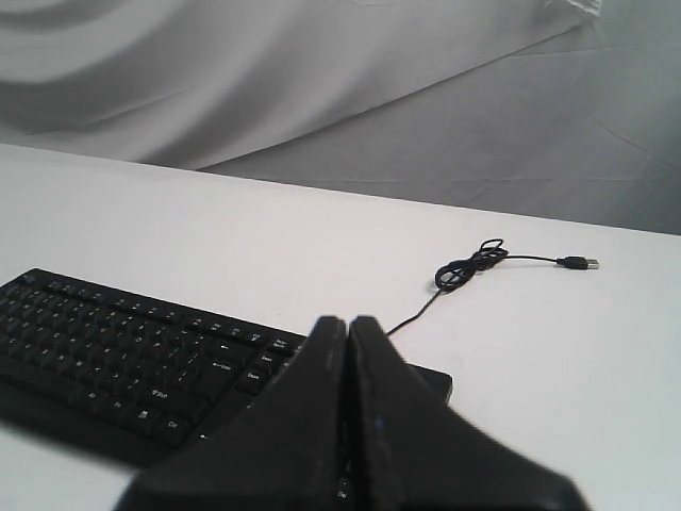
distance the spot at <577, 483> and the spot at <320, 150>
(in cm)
roughly 76.9 centimetres

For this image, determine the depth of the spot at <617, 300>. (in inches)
It's 18.8 inches away.

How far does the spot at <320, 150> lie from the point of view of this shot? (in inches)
Maybe 39.4 inches.

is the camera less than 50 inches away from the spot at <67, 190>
yes

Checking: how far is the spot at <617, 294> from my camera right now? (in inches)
It's 19.1 inches away.

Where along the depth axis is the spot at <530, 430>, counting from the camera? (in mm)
That's 356 millimetres.

